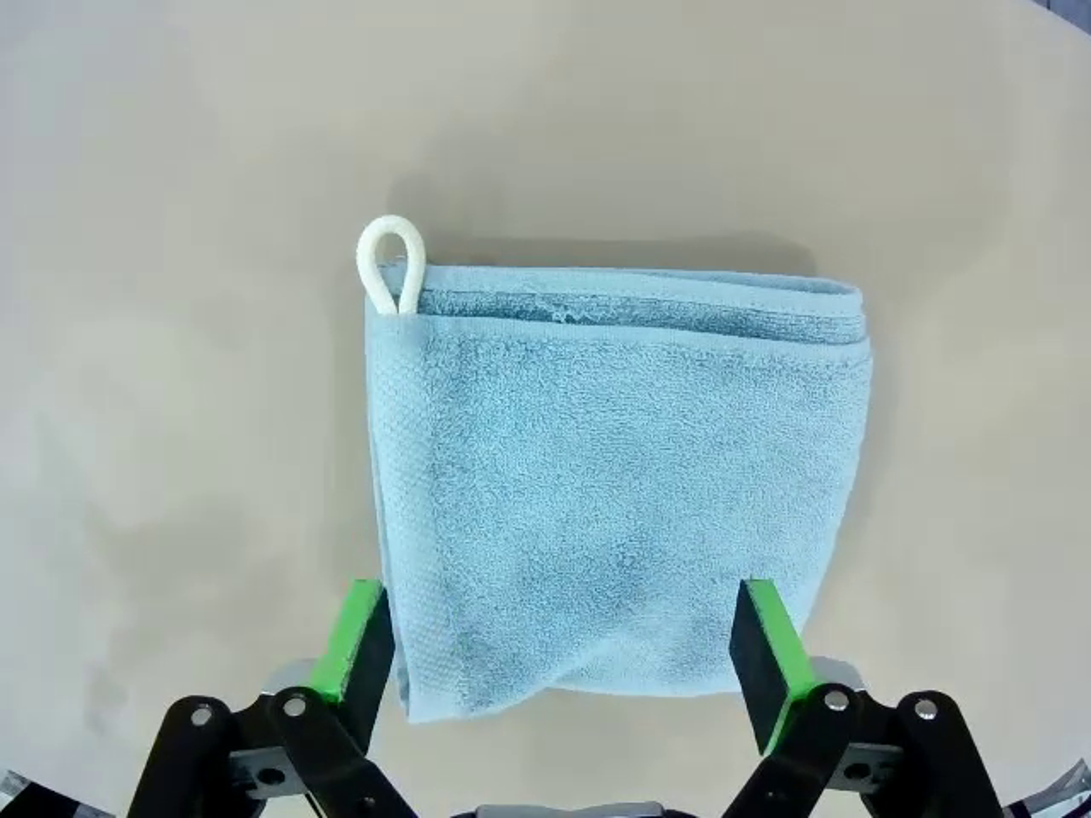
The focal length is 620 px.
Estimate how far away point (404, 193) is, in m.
0.192
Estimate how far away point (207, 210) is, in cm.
19.0
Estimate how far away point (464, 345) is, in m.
0.195
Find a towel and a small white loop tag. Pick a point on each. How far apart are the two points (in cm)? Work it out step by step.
Towel: at (607, 447), depth ≈ 21.2 cm
Small white loop tag: at (384, 225), depth ≈ 18.1 cm
Gap across the image ≈ 9.9 cm
Depth gap = 21.2 - 18.1 = 3.1 cm
Total distance = sqrt(gap across the image^2 + depth gap^2) = sqrt(9.9^2 + 3.1^2) = 10.4 cm
